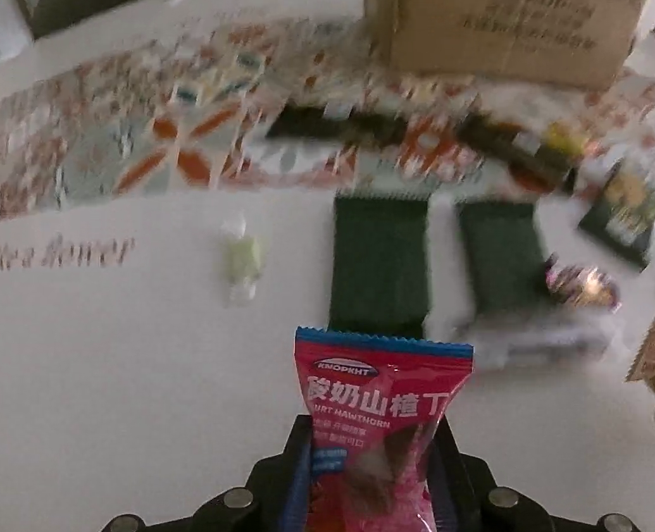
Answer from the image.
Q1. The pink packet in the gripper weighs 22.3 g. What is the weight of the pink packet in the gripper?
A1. 22.3 g

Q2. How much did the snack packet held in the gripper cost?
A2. The photo doesn't show its price, so I can't tell.

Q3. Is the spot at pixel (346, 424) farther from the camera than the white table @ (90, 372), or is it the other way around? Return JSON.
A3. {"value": "white table @ (90, 372)"}

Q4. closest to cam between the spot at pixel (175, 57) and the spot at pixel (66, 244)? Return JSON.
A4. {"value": "spot at pixel (66, 244)"}

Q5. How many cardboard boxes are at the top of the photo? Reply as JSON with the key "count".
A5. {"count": 1}

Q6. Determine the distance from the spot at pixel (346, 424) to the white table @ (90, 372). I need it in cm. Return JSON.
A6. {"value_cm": 16.4}

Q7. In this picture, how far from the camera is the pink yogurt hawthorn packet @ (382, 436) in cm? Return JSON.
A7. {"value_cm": 9.5}

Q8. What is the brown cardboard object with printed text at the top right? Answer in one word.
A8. Box

